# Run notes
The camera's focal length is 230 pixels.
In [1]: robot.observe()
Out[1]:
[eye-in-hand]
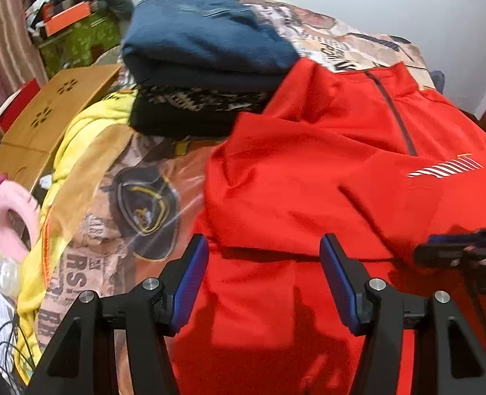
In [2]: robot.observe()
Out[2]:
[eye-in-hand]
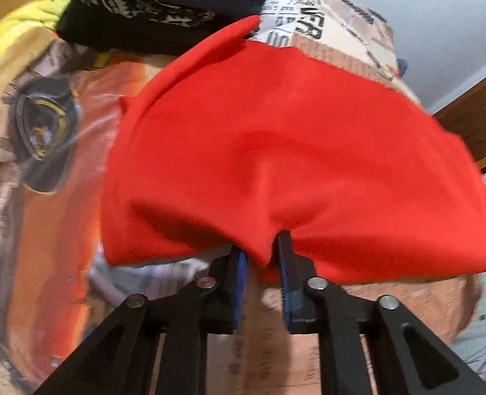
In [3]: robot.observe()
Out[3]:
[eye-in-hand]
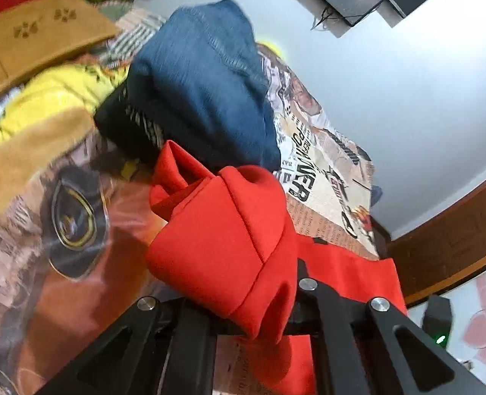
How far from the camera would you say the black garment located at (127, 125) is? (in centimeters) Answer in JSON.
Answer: {"estimate_cm": 28.4}
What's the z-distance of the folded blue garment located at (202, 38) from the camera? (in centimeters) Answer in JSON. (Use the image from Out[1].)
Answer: {"estimate_cm": 21.5}
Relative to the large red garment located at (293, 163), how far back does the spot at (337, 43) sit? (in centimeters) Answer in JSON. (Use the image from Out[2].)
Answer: {"estimate_cm": 14.6}
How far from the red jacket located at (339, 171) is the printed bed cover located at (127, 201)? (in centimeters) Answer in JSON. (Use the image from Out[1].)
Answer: {"estimate_cm": 27.0}
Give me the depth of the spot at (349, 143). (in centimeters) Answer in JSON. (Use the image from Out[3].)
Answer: {"estimate_cm": 79.7}
